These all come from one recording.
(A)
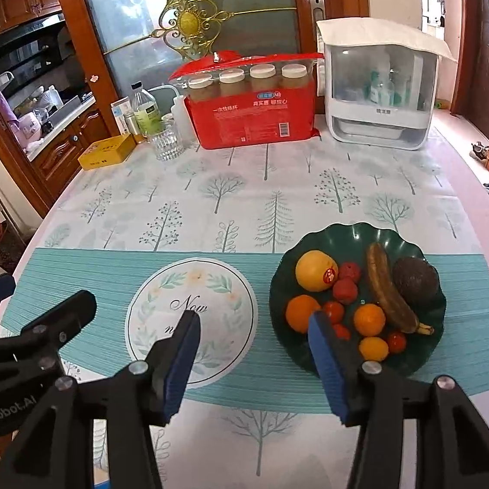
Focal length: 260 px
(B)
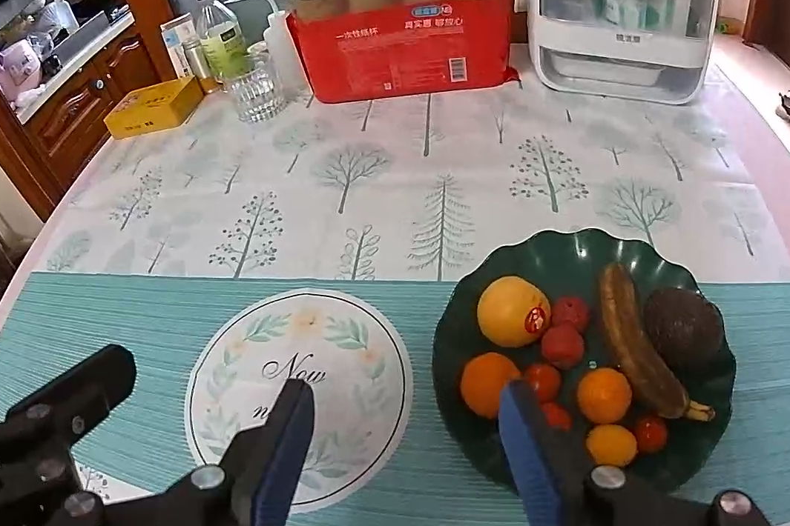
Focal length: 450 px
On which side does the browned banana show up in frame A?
right
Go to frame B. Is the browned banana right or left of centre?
right
